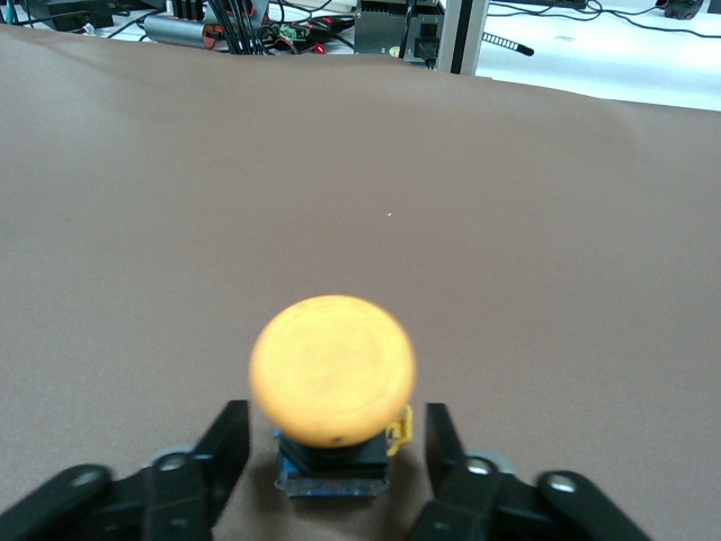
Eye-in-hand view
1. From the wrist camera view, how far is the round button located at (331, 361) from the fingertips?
About 6.3 cm.
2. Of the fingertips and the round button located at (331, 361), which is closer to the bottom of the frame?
The fingertips.
